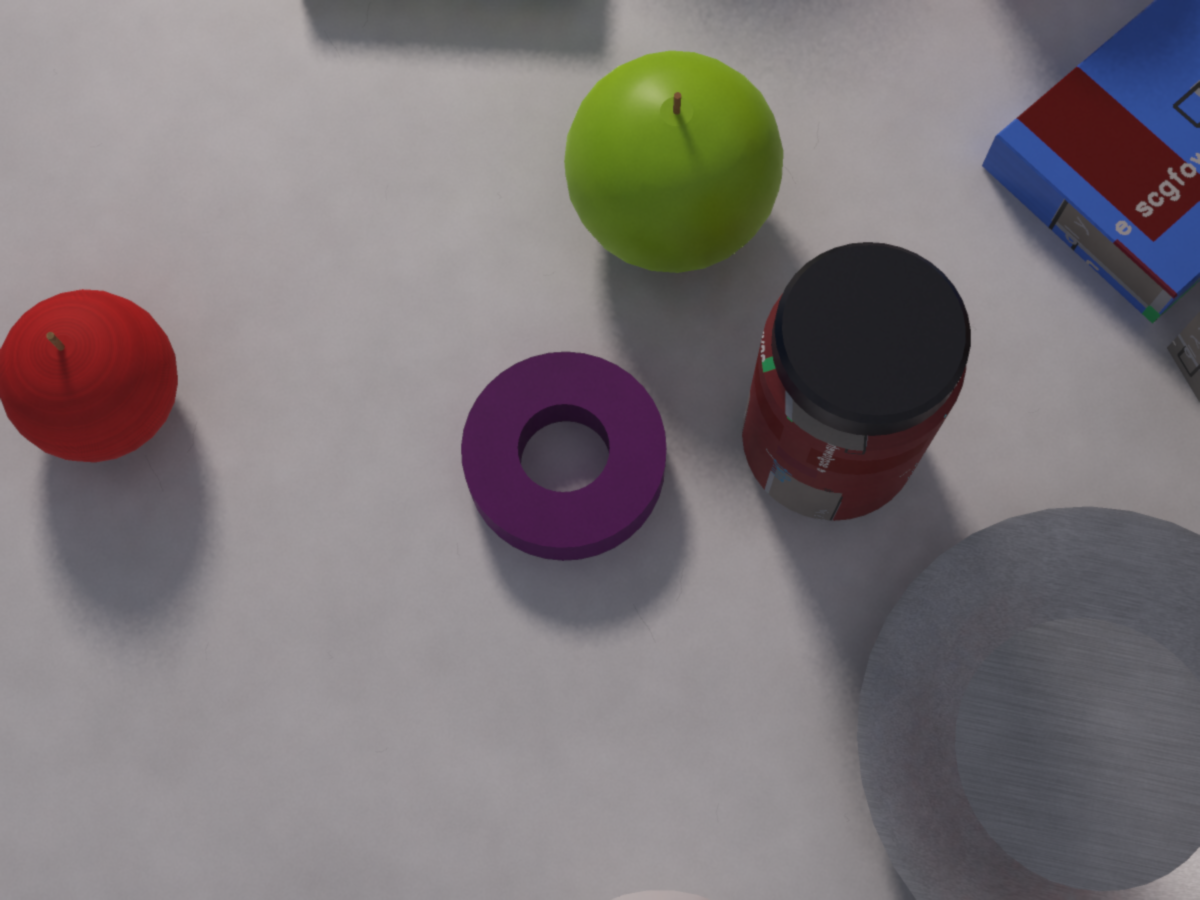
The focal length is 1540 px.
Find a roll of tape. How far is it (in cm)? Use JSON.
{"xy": [539, 406], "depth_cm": 53.9}
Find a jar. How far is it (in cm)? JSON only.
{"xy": [854, 379], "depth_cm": 44.8}
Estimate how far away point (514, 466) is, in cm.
53.3
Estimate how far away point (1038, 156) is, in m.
0.560
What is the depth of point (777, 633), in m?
0.533
